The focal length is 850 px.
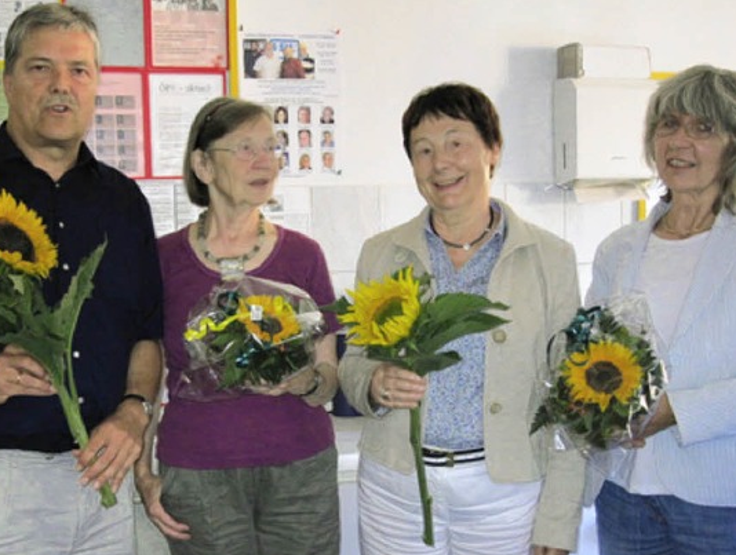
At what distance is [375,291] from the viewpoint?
1.39 metres

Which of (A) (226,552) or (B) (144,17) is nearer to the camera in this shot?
(A) (226,552)

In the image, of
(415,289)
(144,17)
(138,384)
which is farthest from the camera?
(144,17)

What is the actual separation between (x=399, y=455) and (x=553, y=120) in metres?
1.61

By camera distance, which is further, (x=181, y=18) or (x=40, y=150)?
(x=181, y=18)

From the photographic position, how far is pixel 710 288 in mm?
1536

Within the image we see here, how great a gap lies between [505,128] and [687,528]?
5.24 ft

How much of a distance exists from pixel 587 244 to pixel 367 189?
0.79 m

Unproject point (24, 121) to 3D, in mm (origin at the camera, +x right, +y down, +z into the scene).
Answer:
(-620, -281, 1530)

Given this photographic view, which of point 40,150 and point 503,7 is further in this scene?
point 503,7

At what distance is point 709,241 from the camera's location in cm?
158

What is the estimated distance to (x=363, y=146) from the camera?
8.86 feet

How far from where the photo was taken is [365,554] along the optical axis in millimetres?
1638

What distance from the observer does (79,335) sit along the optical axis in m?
1.56

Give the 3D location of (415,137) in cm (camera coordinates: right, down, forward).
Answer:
(9, -27, 164)

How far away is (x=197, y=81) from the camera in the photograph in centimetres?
259

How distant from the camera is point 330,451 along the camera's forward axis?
174 centimetres

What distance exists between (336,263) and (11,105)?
4.39ft

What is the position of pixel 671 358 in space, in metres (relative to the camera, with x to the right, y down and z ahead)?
(0.55, 0.15, 1.55)

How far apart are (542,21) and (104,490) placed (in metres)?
2.07

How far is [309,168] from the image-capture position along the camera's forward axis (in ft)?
8.77

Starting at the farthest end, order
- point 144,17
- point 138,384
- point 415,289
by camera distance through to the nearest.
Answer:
1. point 144,17
2. point 138,384
3. point 415,289

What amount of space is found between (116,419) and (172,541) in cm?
32
